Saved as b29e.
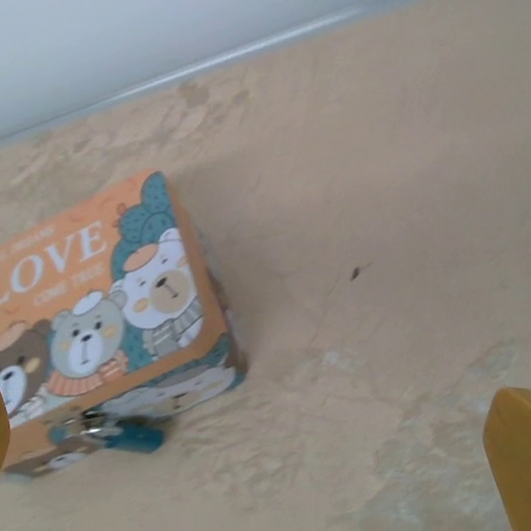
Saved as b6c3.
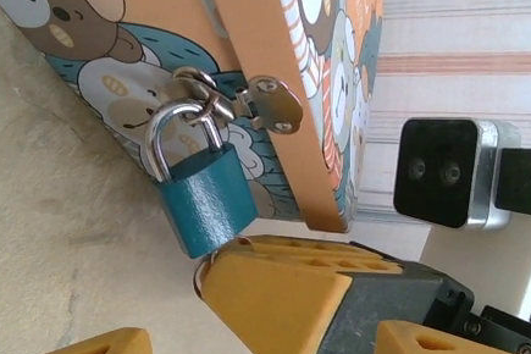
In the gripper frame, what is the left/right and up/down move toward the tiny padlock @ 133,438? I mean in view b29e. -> left 63 mm / down 137 mm
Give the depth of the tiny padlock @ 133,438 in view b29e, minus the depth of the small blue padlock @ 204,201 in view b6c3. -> 131 mm
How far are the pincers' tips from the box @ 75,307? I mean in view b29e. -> 187 mm
